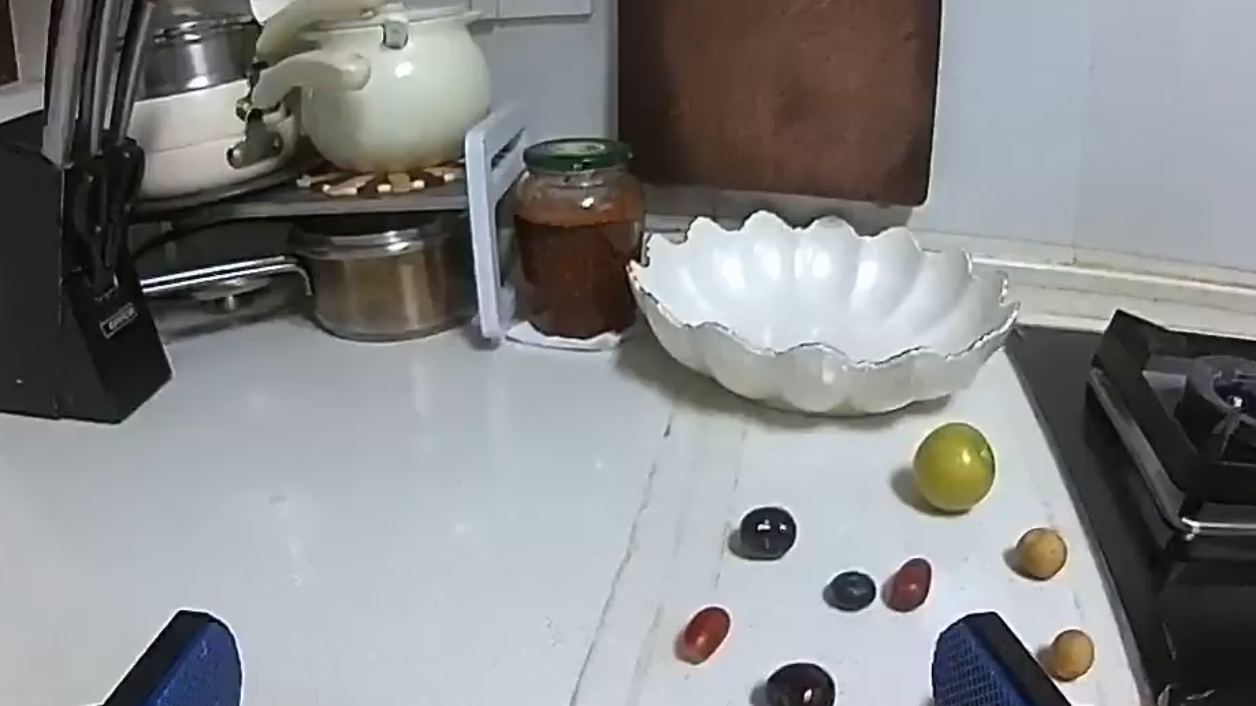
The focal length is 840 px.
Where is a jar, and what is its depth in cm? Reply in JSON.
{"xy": [576, 204], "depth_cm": 61.3}
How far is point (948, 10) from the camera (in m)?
0.61
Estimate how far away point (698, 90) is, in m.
0.67
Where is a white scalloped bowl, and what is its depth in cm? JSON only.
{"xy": [818, 316], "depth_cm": 67.1}
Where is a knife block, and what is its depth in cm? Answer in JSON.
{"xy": [59, 346], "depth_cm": 53.2}
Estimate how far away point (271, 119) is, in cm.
66.1
